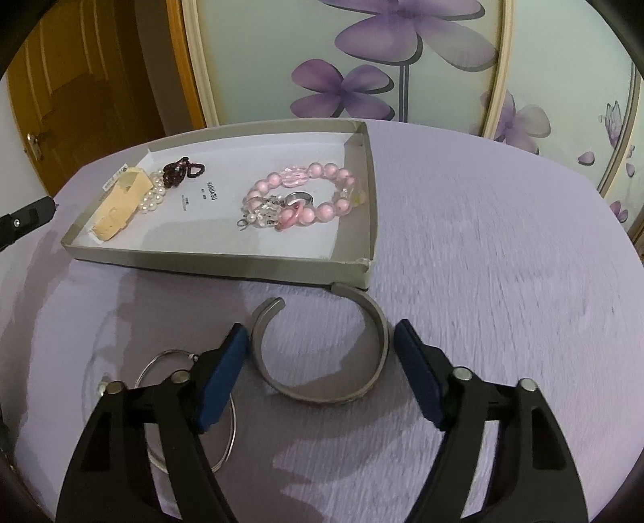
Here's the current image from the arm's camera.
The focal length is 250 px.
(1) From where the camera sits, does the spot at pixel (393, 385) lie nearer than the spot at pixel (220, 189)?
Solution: Yes.
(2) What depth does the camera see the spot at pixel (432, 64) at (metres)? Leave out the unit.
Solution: 0.427
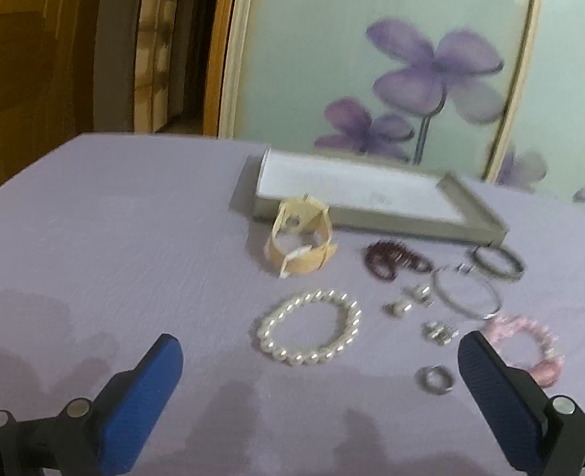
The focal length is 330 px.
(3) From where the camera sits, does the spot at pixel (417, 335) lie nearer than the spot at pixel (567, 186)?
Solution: Yes.
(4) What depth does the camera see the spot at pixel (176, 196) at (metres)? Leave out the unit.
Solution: 0.354
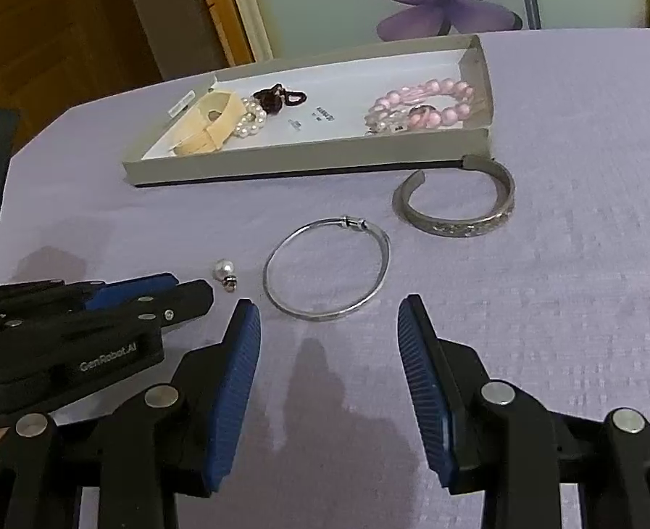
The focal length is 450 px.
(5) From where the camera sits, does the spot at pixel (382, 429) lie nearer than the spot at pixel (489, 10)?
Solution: Yes.
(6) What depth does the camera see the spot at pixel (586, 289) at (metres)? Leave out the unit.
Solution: 0.181
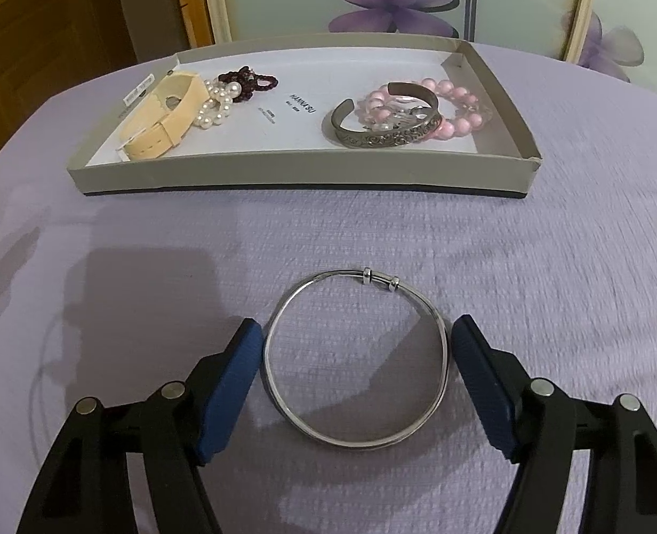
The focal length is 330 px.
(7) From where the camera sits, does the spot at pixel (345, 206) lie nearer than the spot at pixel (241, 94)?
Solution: Yes.
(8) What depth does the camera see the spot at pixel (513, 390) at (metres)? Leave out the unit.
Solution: 0.067
